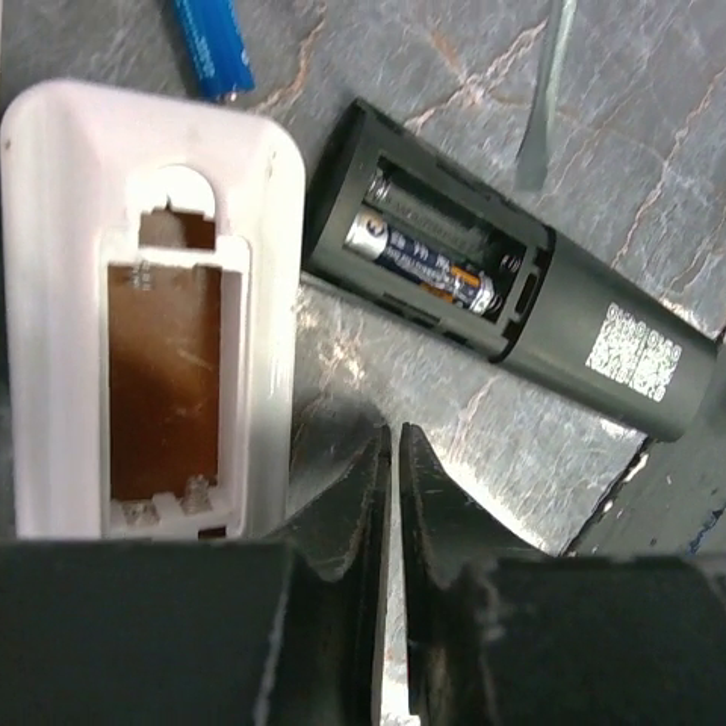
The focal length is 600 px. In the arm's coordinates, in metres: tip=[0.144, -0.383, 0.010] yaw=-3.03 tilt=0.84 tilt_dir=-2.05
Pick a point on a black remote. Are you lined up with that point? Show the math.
Black remote: pixel (513, 288)
Spot straight below the gripper: (391, 441)
Error right in the image ≈ 0.028 m
Error up in the image ≈ 0.038 m
Image right, in the arm's axes = (cos(yaw), sin(yaw)) = (cos(-3.03), sin(-3.03)) = (-0.994, -0.111)
Image up, in the arm's axes = (-sin(yaw), cos(yaw)) = (0.111, -0.994)
Move = error right · image right + error up · image up = 0.028 · (-0.994, -0.111) + 0.038 · (0.111, -0.994) = (-0.024, -0.041) m
New position = tip + move = (0.144, -0.383) + (-0.024, -0.041) = (0.120, -0.424) m
Length of the move = √((-0.024)² + (-0.041)²) = 0.048 m
Lined up (within 0.02 m)? 0.048 ≥ 0.02, so no
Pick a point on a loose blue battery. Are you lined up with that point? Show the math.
Loose blue battery: pixel (210, 46)
Spot straight below the gripper: (391, 441)
Error right in the image ≈ -0.041 m
Error up in the image ≈ 0.084 m
Image right, in the arm's axes = (cos(yaw), sin(yaw)) = (cos(-3.03), sin(-3.03)) = (-0.994, -0.111)
Image up, in the arm's axes = (-sin(yaw), cos(yaw)) = (0.111, -0.994)
Move = error right · image right + error up · image up = -0.041 · (-0.994, -0.111) + 0.084 · (0.111, -0.994) = (0.050, -0.079) m
New position = tip + move = (0.144, -0.383) + (0.050, -0.079) = (0.194, -0.462) m
Length of the move = √(0.050² + (-0.079)²) = 0.093 m
Lined up (within 0.02 m)? 0.093 ≥ 0.02, so no
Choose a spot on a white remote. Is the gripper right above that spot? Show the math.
White remote: pixel (150, 348)
Spot straight below the gripper: (391, 441)
Error right in the image ≈ -0.057 m
Error up in the image ≈ 0.032 m
Image right, in the arm's axes = (cos(yaw), sin(yaw)) = (cos(-3.03), sin(-3.03)) = (-0.994, -0.111)
Image up, in the arm's axes = (-sin(yaw), cos(yaw)) = (0.111, -0.994)
Move = error right · image right + error up · image up = -0.057 · (-0.994, -0.111) + 0.032 · (0.111, -0.994) = (0.060, -0.025) m
New position = tip + move = (0.144, -0.383) + (0.060, -0.025) = (0.204, -0.408) m
Length of the move = √(0.060² + (-0.025)²) = 0.065 m
Lined up (within 0.02 m)? 0.065 ≥ 0.02, so no
